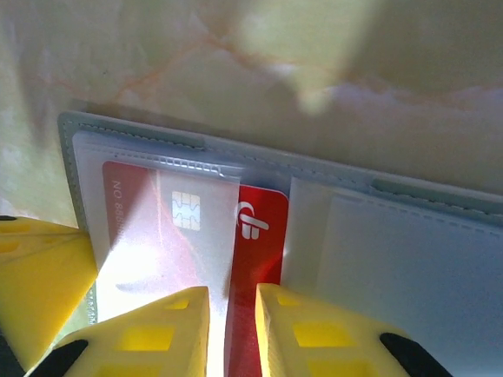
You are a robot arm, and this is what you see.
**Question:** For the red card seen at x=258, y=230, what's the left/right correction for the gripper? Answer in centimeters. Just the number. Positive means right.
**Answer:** +0.6

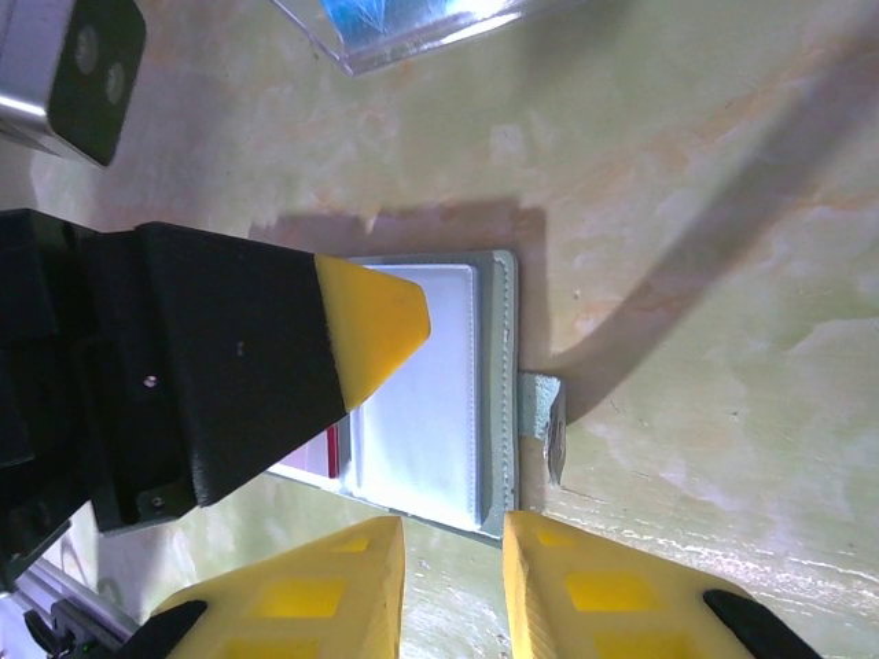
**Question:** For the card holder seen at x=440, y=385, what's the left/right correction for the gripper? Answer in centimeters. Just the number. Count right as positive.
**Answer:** -0.3

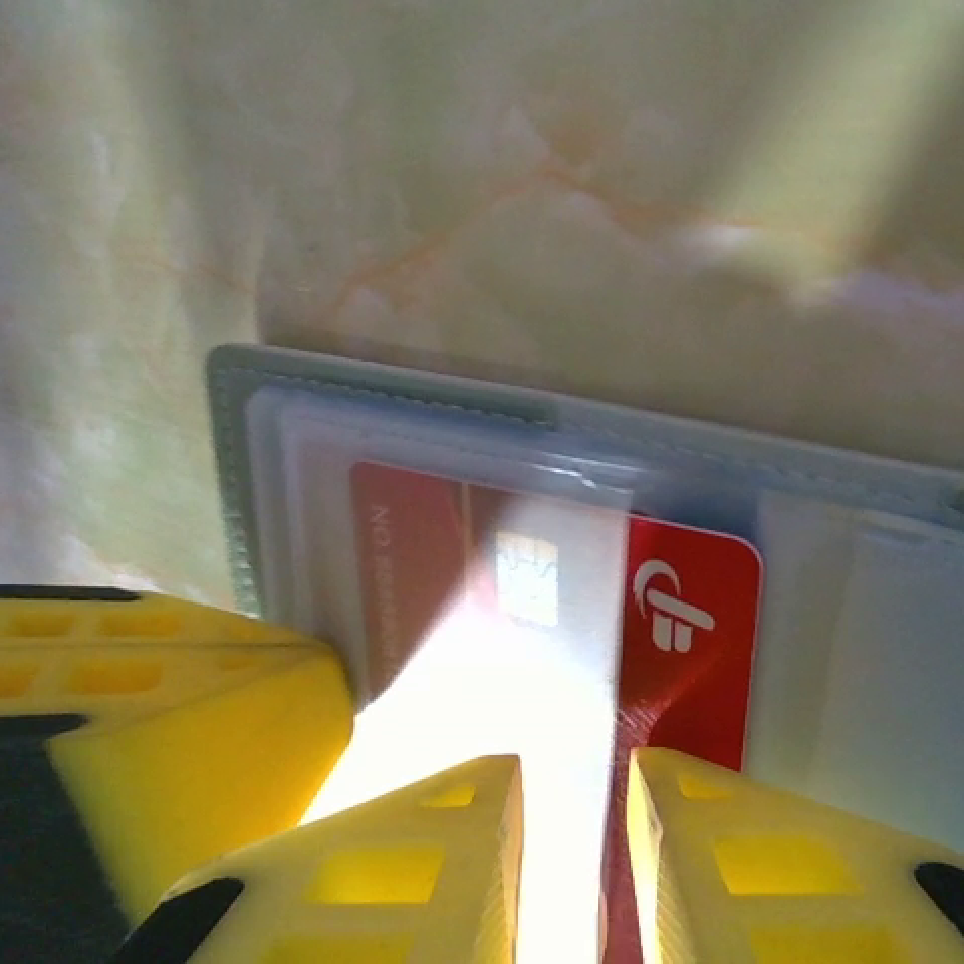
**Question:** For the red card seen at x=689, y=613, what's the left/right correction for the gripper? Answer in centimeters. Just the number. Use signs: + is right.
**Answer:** +1.2

